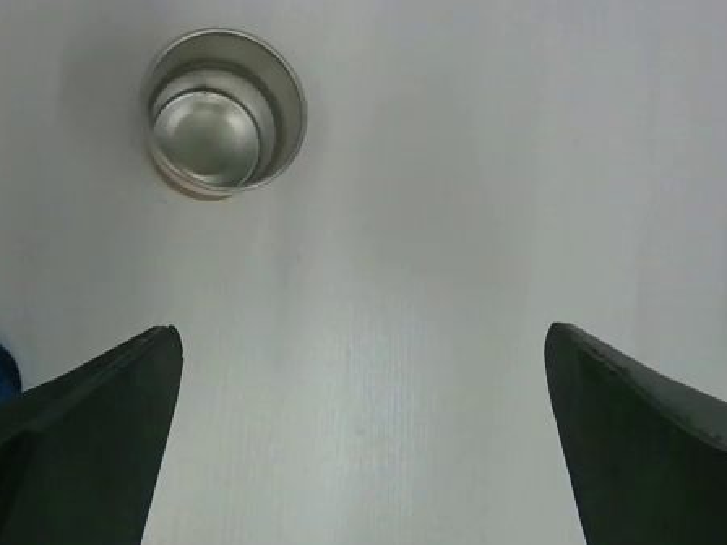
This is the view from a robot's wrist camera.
What depth does the camera see point <534, 334> at?
451 millimetres
Say which is nearer to the lens: point <216, 52> or point <695, 86>.
Point <216, 52>
Check: point <424, 313> nearer than 900 millimetres to camera? True or false?
True
Could you estimate how far point <559, 38> is from the camera?
460 millimetres
What distance separates point <302, 343> from the camera?
392 millimetres
What distance separates point <83, 270> from the camera?
346 millimetres
